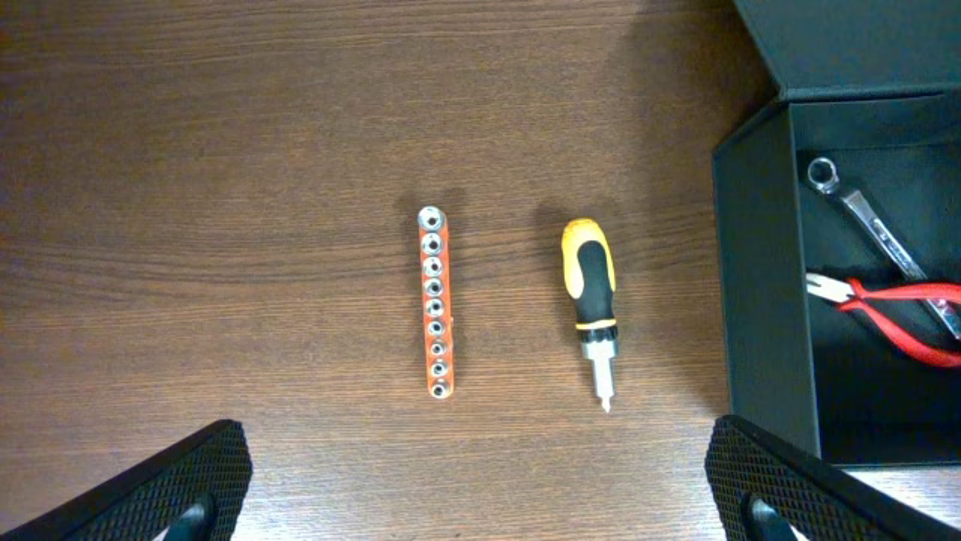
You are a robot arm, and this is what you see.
the screwdriver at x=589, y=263 distance (gripper tips) - 20.7 cm.
the wrench side relative to gripper (left/right) - Right.
viewer distance to the wrench - 31.1 cm.
